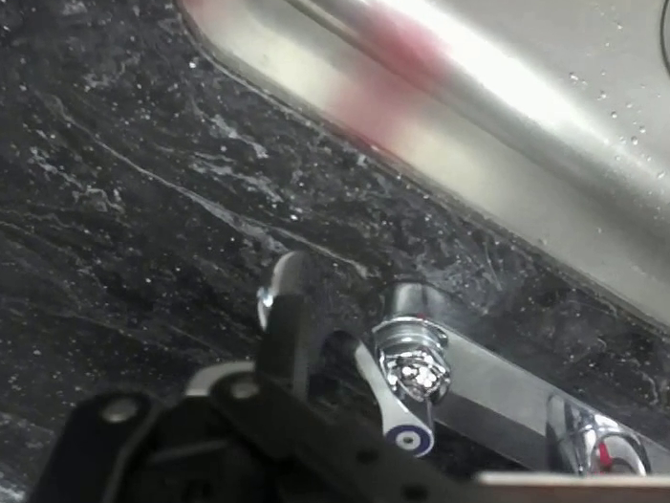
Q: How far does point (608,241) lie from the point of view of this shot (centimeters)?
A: 37.1 cm
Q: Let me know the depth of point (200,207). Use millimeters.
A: 286 mm
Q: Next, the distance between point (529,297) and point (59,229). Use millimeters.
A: 197 mm
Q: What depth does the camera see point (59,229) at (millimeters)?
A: 297 mm
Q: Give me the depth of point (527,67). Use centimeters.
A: 37.5 cm
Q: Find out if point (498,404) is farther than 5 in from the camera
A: yes
